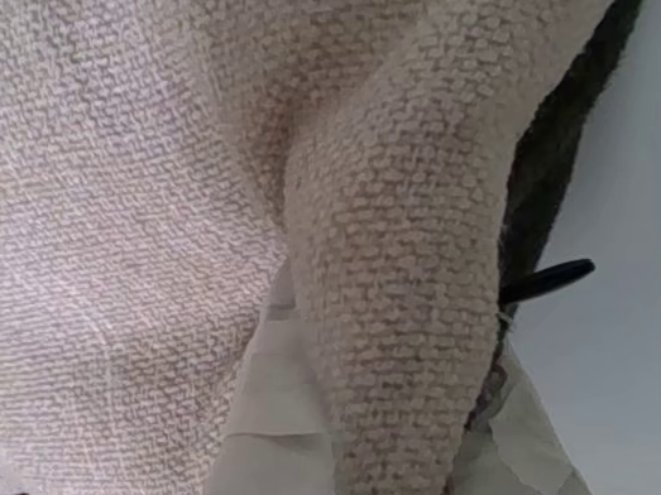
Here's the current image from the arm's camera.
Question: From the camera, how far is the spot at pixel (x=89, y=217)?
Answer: 12.5 centimeters

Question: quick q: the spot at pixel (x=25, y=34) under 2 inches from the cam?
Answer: no

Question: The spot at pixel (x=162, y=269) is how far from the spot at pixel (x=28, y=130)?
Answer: 3.0 centimeters

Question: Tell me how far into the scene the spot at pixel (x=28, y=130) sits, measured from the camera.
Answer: 12.6 centimeters

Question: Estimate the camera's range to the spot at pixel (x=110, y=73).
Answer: 11.5 centimeters

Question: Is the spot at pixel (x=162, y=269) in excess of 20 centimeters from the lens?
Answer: no

